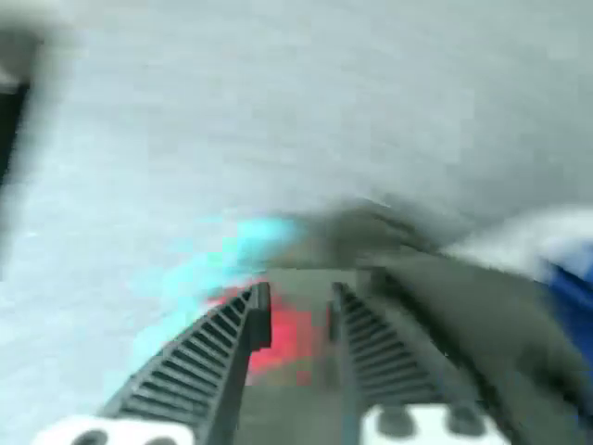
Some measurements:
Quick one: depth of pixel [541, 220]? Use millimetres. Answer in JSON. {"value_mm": 274}
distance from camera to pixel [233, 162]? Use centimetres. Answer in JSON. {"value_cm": 34.2}
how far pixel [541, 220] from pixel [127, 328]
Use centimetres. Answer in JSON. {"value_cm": 31.1}
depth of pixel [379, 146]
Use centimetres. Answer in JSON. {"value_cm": 31.3}
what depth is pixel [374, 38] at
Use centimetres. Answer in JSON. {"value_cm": 33.2}
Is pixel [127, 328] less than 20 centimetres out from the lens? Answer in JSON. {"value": false}
